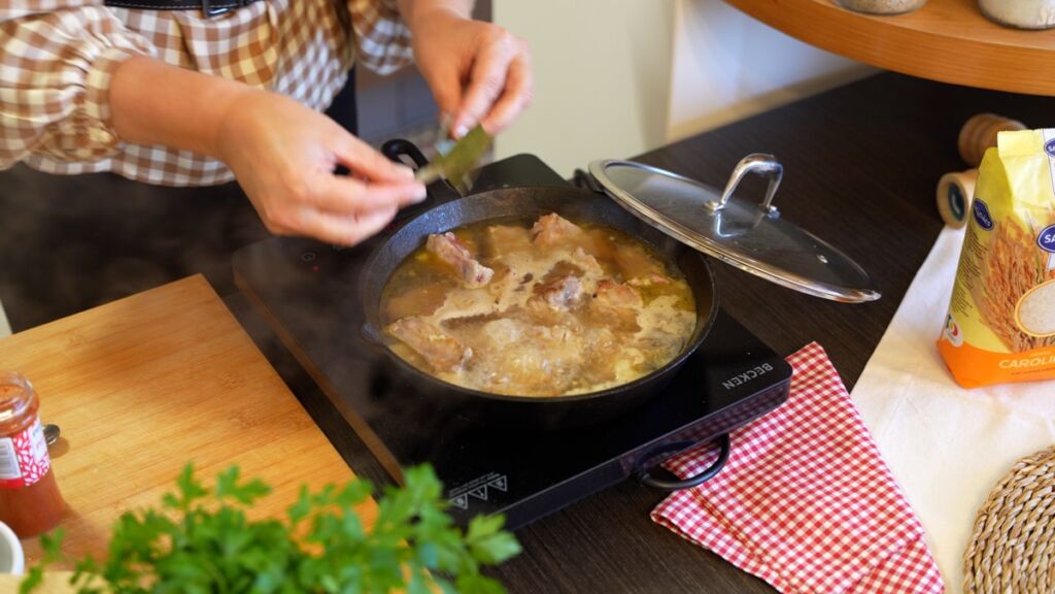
Between the cast iron skillet seen at x=528, y=210 and the glass pot lid seen at x=736, y=225, the distance is 0.18 meters.
As far as I can tell, the browned chicken piece seen at x=431, y=343 is 1.21 meters from the camera.
Relative to the camera, the glass pot lid seen at x=736, y=225 sits at a depth of 1.31 meters.
The estimated depth of the cast iron skillet from the camera is 1.36 meters.
In this image, the depth of the surface at x=596, y=316 is roughly 1.25 meters.
From where the picture was taken, the surface at x=674, y=284 is about 1.30 meters away.
Of the surface at x=5, y=13 and the surface at x=930, y=303, the camera is farther from the surface at x=930, y=303.
